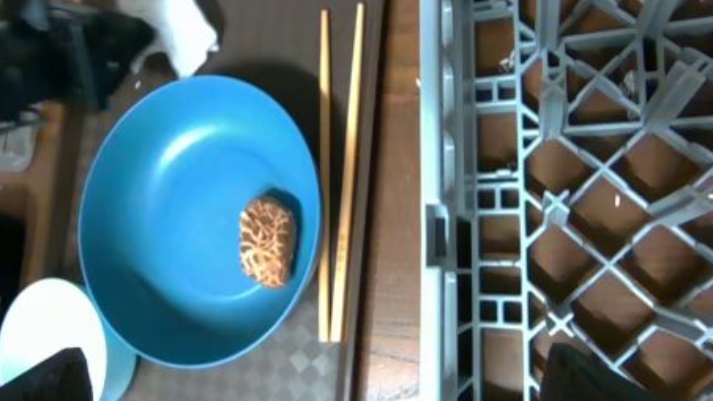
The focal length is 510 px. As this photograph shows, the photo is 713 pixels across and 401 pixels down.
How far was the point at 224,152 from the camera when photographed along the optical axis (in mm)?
400

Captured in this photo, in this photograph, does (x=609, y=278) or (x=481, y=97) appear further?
(x=481, y=97)

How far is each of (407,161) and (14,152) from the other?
374 mm

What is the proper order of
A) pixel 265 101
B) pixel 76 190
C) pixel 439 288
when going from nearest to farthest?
pixel 439 288 < pixel 265 101 < pixel 76 190

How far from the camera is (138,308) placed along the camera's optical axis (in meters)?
0.37

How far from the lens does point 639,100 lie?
11.73 inches

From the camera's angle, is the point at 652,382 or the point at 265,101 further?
the point at 265,101

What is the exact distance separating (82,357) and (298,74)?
32.6 cm

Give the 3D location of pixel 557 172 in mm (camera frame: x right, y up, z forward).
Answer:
(121, 17, 318)

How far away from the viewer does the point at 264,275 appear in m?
0.35

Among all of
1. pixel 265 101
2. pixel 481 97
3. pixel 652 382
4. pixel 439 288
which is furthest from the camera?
pixel 265 101

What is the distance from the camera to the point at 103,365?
14.44 inches

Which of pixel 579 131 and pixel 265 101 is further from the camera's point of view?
pixel 265 101

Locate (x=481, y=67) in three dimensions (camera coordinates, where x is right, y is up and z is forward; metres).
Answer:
(0.081, 0.087, 0.341)

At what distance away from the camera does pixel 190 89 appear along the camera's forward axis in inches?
14.96

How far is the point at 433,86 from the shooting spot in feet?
0.83

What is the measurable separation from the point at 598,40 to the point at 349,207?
0.601ft

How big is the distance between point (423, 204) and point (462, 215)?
0.227 feet

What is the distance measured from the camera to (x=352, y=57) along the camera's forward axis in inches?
14.79

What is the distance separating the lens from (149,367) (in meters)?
0.40

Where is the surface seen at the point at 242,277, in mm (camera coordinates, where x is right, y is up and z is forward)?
(-86, -57, 379)

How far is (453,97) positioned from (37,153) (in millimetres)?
414

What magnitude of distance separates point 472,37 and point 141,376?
35.8cm
